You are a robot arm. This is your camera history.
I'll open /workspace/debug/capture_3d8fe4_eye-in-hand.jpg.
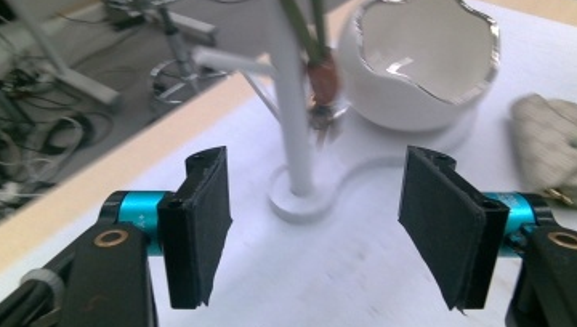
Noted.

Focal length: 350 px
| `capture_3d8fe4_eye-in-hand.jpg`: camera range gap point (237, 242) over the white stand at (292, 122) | 2.0 inches |
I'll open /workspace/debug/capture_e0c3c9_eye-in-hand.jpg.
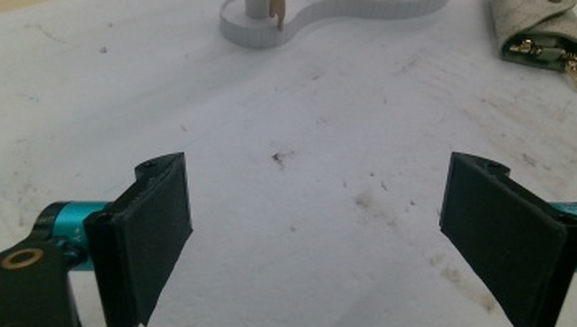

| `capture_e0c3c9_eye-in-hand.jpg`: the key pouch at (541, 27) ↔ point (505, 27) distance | 0.9 inches |
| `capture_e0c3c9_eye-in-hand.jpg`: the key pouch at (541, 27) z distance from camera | 9.9 inches |
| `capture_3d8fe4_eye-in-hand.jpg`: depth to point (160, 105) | 51.4 inches |
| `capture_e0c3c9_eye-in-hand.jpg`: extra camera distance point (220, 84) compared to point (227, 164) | 1.6 inches |
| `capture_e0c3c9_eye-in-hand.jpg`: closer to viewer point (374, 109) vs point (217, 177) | point (217, 177) |
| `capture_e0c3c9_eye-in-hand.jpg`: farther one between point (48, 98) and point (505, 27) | point (505, 27) |
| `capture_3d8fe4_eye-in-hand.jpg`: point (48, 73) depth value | 61.6 inches |
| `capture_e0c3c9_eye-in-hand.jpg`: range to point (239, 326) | 5.3 inches |
